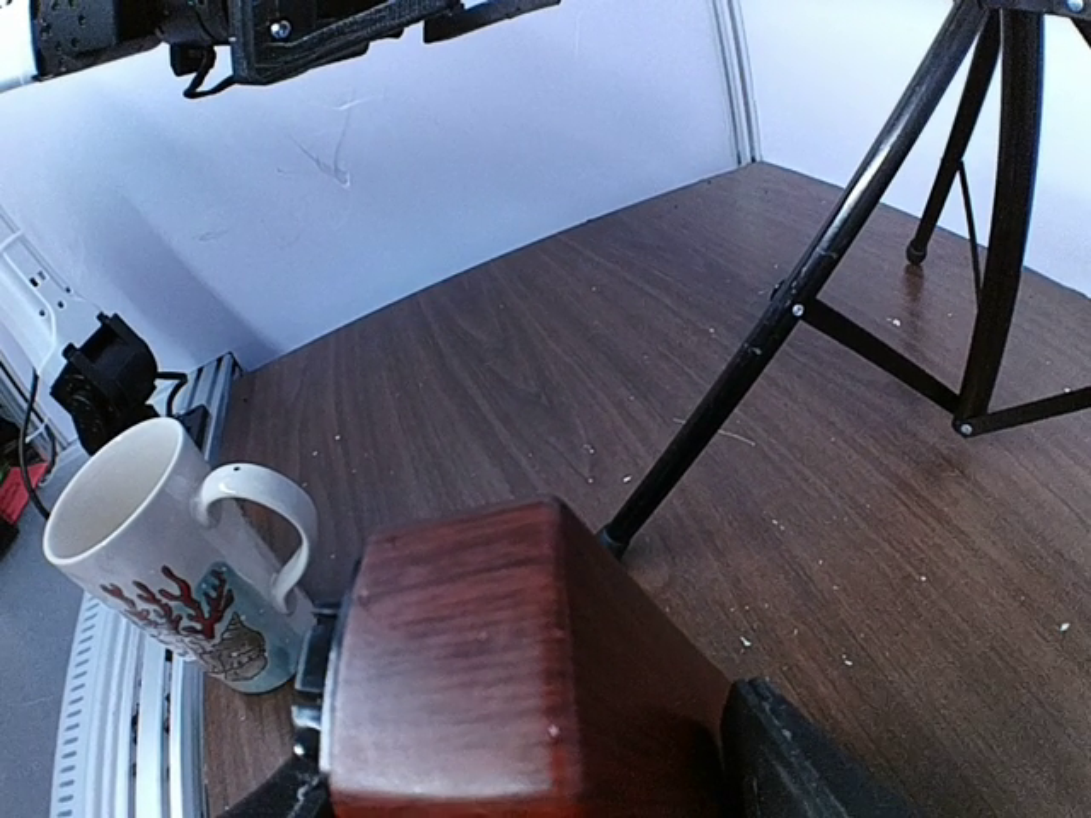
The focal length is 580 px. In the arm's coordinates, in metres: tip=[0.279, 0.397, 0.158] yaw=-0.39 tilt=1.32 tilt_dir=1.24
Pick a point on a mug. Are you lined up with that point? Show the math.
Mug: pixel (155, 546)
Going straight down, the gripper lands at: (562, 715)
Error right in the image: about -0.177 m
Error up in the image: about 0.080 m
Image right, in the arm's axes = (cos(yaw), sin(yaw)) = (cos(-0.39), sin(-0.39)) = (0.925, -0.380)
Image up, in the arm's axes = (-sin(yaw), cos(yaw)) = (0.380, 0.925)
Move = error right * image right + error up * image up = -0.177 * (0.925, -0.380) + 0.080 * (0.380, 0.925) = (-0.133, 0.141) m
Goal = tip + move = (0.279, 0.397) + (-0.133, 0.141) = (0.146, 0.538) m
Distance to move = sqrt((-0.133)^2 + 0.141^2) = 0.194 m
Lined up (within 0.02 m)? 0.194 >= 0.02, so no
